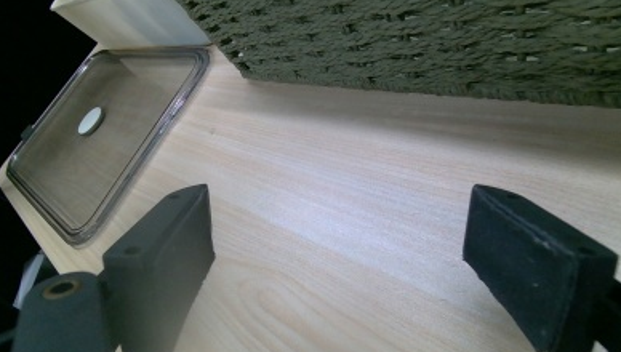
dist the basket wall near (448,39) to the lid near (100,141) (cm): 34.0
camera depth of point (258,37) (cm): 20.9
point (588,168) → point (612,71) length (cm): 3.4
nearer of the lid near (100,141) and the basket wall near (448,39): basket wall
distance from camera to point (588,168) (cm): 12.5
depth to point (476,15) (cm): 12.5
